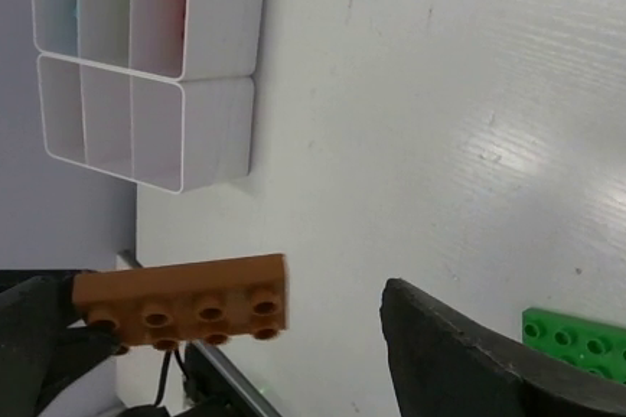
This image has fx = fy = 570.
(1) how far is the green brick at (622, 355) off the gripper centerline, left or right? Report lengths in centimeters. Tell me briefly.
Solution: Best guess: 18.9 cm to the right.
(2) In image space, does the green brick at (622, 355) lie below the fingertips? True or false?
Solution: True.
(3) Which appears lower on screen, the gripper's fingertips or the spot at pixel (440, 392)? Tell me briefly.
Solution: The spot at pixel (440, 392) is lower in the 2D image.
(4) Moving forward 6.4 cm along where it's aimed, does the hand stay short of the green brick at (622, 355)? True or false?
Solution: False.
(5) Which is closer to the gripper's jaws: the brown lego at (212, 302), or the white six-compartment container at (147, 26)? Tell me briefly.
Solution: Should be the brown lego.
